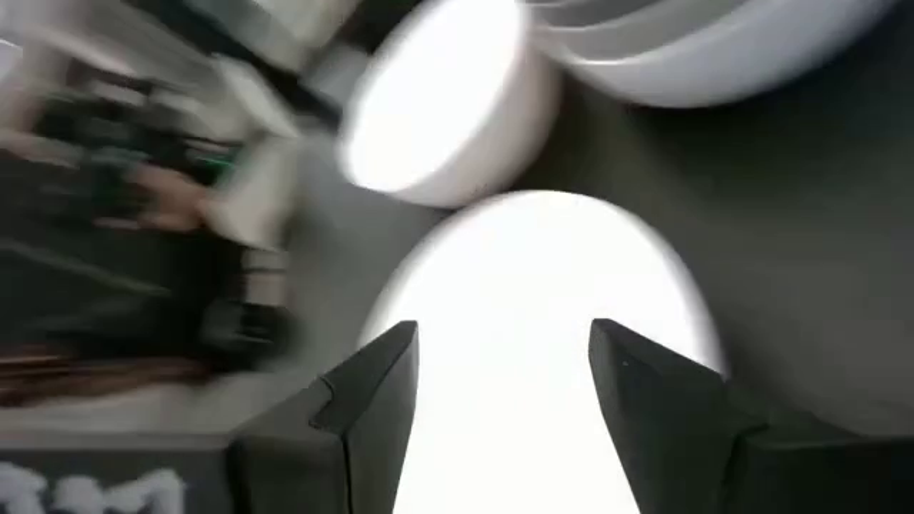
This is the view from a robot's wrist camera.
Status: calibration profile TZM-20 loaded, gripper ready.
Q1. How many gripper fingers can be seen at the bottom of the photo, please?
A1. There are two gripper fingers.

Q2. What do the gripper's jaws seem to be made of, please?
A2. They seem to be made of a matte, dark plastic.

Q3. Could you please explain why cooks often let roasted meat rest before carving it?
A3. Resting helps the meat hold on to more of its juices when it is cut.

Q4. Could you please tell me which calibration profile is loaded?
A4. TZM-20

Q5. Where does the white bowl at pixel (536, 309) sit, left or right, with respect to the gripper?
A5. Right.

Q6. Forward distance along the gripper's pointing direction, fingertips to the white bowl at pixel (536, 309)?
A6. 12.1 centimeters.

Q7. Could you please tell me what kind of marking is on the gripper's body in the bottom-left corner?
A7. White, letter-like marks

